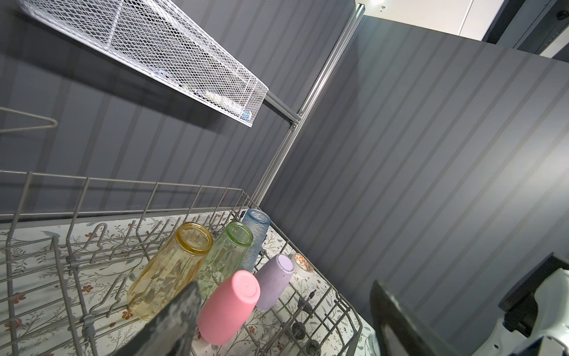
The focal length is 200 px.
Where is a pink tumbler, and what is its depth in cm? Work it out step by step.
Position in the image: (228, 308)
Opposite edges: (212, 294), (245, 321)
Apparent span = sqrt((245 - 212)**2 + (321 - 294)**2) = 43 px
True span ~ 7.2 cm
Distance = focal length * true span / apparent span = 200 * 7.2 / 43 = 33.5 cm
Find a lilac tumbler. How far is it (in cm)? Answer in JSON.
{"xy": [273, 276], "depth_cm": 44.3}
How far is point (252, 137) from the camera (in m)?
0.770
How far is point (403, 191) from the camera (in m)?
0.712
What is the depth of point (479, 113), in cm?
62.4
